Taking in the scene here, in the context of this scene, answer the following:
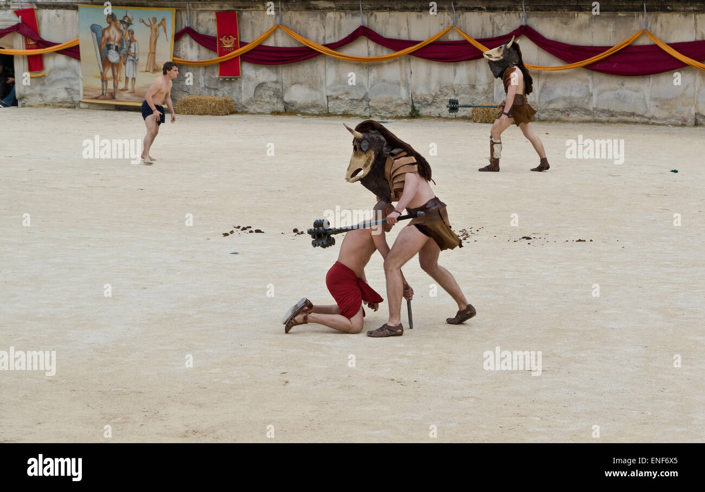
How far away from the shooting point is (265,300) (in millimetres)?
7660

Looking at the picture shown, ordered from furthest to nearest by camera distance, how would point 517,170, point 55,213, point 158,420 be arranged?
point 517,170 → point 55,213 → point 158,420

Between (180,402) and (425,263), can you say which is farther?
(425,263)

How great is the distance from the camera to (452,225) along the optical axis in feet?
36.2

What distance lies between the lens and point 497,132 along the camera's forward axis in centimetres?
1522

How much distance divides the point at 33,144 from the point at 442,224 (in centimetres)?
1352

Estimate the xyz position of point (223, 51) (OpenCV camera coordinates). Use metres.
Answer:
(-3.71, -5.59, 26.23)

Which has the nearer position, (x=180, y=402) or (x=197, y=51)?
(x=180, y=402)

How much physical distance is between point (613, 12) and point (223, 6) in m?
10.8

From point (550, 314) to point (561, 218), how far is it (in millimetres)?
4370

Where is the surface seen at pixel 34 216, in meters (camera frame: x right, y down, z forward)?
(-3.86, -0.36, 11.07)

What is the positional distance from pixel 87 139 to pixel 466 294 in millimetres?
13298

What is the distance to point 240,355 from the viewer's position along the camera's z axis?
614 centimetres

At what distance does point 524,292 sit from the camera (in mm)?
7949

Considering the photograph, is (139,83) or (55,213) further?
(139,83)

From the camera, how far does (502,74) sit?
15492 millimetres

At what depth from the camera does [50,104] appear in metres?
27.5

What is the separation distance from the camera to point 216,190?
1313 centimetres

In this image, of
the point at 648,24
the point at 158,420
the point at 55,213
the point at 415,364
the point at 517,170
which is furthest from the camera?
the point at 648,24

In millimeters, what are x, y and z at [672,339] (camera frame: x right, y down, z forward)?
(2281, 669, 6500)

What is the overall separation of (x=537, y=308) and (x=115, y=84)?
2187 centimetres

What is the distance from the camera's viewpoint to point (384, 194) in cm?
688

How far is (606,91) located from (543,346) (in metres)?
18.9
